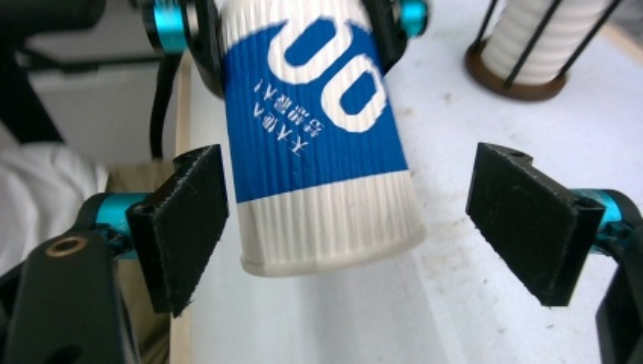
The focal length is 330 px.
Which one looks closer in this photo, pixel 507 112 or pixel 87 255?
pixel 87 255

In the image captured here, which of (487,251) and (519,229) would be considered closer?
(519,229)

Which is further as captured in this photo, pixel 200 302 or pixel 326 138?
pixel 200 302

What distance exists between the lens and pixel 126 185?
0.366 meters

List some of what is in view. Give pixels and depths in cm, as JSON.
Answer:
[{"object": "cup", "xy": [319, 152], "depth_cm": 10.3}]

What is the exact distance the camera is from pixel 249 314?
0.698 ft

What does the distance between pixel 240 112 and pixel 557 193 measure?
0.308 feet

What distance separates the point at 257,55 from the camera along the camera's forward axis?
0.374 feet

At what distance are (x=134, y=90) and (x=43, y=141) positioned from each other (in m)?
0.993

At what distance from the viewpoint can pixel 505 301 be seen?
219 mm

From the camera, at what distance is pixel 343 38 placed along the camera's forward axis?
11.5 cm

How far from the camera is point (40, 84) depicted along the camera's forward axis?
1.322 metres

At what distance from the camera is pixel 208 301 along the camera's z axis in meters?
0.217

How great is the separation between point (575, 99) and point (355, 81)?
0.347 m

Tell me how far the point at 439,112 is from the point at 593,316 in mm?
202

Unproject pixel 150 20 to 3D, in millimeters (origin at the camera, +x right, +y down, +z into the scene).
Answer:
(-59, -56, 113)

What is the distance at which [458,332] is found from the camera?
207 millimetres

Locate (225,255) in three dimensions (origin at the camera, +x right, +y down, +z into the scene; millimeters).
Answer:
(-69, 53, 236)
